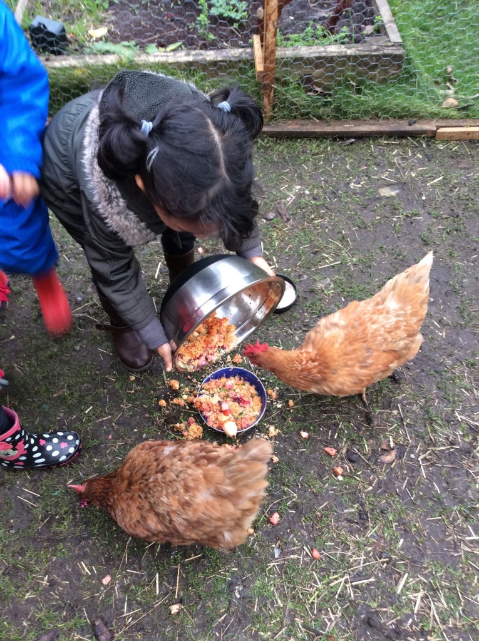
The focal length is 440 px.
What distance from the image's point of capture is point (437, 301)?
2506 mm

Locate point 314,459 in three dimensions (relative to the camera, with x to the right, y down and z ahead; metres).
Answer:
(0.35, 0.64, 2.02)

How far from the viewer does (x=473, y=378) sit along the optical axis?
88.2 inches

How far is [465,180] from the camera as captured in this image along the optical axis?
302cm

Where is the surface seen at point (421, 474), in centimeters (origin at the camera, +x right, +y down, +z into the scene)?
(83, 70, 198)

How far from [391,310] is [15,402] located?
1.86 meters

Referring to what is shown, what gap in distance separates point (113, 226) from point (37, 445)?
106cm

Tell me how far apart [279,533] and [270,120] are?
2.75m

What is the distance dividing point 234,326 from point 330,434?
0.70m

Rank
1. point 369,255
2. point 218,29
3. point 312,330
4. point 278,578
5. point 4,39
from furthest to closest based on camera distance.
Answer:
point 218,29 → point 369,255 → point 312,330 → point 278,578 → point 4,39

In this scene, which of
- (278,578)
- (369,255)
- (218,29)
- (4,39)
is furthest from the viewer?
(218,29)

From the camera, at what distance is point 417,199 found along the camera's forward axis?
2.95m

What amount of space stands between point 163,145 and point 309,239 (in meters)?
1.72

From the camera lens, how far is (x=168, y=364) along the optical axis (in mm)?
1779

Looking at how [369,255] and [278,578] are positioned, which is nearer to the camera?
[278,578]

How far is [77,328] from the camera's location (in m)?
2.42

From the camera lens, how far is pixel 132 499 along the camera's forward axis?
1.60 m

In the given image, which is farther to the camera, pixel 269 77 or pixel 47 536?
pixel 269 77

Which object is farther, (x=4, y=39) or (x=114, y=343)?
(x=114, y=343)

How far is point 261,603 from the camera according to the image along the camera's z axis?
5.59ft

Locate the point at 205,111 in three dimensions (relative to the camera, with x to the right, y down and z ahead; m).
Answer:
(-0.10, -0.60, 1.25)

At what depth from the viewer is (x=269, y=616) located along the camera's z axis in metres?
1.68

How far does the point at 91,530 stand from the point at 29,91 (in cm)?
172
